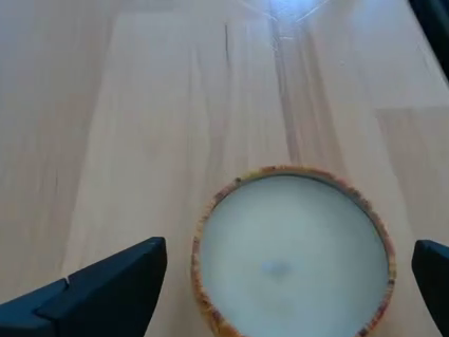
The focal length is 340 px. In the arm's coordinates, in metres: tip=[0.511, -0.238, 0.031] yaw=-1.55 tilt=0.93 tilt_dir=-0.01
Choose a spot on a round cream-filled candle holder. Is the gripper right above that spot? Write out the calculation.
Round cream-filled candle holder: at (292, 304)
Spot straight below the gripper: (288, 253)
Error right in the picture: about 0.000 m
Error up in the picture: about -0.018 m
Picture right, in the arm's axes = (cos(yaw), sin(yaw)) = (cos(-1.55), sin(-1.55)) = (0.021, -1.000)
Picture up, in the arm's axes = (-sin(yaw), cos(yaw)) = (1.000, 0.021)
Move = error right * picture right + error up * picture up = 0.000 * (0.021, -1.000) + (-0.018) * (1.000, 0.021) = (-0.018, 0.000) m
Goal = tip + move = (0.511, -0.238) + (-0.018, 0.000) = (0.493, -0.238) m
Distance to move = sqrt((-0.018)^2 + 0.000^2) = 0.018 m
Lined up (within 0.02 m)? 0.018 < 0.02, so yes
